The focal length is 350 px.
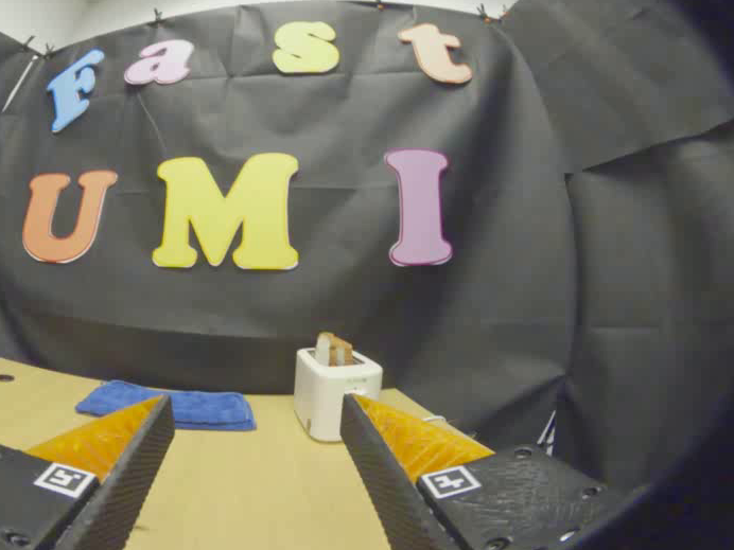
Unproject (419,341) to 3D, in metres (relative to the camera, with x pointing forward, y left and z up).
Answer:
(0.726, -0.117, -0.155)

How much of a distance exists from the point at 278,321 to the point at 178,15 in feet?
3.365

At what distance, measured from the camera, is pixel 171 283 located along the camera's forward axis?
0.638 m

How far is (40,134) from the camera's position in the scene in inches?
21.94

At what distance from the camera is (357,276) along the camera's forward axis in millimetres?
703

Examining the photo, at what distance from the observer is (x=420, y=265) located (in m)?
0.720

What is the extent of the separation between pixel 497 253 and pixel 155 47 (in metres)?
1.058

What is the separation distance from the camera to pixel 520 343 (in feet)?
2.443

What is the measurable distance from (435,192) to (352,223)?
19.6 centimetres

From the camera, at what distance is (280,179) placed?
2.237 ft

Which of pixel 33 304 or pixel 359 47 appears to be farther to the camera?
pixel 359 47

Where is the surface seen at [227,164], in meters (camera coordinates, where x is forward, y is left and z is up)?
(0.666, 0.282, 0.270)

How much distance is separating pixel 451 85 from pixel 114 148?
84.6 centimetres

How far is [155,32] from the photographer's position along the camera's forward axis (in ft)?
2.086

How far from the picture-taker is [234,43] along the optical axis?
67.4cm

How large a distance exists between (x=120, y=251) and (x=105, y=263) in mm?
49

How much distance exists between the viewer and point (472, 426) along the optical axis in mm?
740

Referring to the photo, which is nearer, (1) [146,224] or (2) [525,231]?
(1) [146,224]

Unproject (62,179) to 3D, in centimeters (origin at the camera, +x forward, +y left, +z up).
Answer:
(58.2, 71.8, 27.9)

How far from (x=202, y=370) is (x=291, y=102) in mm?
705
